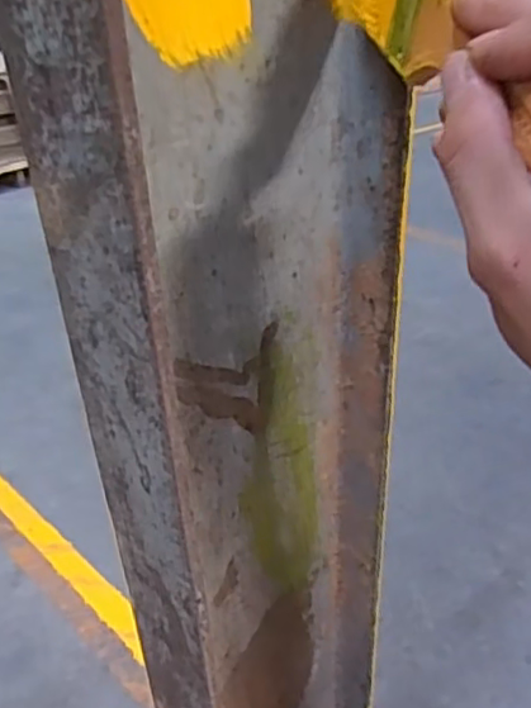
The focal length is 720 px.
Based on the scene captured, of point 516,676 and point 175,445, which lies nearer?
point 175,445

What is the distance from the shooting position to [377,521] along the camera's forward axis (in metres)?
0.454

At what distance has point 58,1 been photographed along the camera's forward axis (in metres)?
0.248

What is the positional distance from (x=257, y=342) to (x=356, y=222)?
0.080 m

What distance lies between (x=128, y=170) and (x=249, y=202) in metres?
0.094

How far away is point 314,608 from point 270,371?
0.706 feet

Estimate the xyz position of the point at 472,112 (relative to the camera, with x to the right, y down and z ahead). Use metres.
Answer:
(0.059, -0.067, 0.216)

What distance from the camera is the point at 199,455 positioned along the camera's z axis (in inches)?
14.52

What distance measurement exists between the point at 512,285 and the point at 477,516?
1.368 meters

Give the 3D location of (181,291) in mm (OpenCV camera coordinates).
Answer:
(-36, -26, 327)

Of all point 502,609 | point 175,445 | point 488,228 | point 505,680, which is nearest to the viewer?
point 488,228

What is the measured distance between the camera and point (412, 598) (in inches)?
51.26

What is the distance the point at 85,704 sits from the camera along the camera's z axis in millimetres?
1116

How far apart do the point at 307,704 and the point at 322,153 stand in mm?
420

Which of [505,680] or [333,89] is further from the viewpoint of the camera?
[505,680]

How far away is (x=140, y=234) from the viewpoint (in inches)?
10.36

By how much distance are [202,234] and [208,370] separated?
6.5cm

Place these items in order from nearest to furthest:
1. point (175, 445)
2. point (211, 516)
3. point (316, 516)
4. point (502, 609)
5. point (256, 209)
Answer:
1. point (175, 445)
2. point (256, 209)
3. point (211, 516)
4. point (316, 516)
5. point (502, 609)

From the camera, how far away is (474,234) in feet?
0.701

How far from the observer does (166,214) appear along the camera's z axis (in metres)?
0.308

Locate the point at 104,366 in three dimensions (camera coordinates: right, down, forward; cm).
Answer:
(-7.1, 0.7, 32.4)

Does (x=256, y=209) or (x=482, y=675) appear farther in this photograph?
(x=482, y=675)

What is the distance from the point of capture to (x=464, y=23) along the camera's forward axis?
233 millimetres
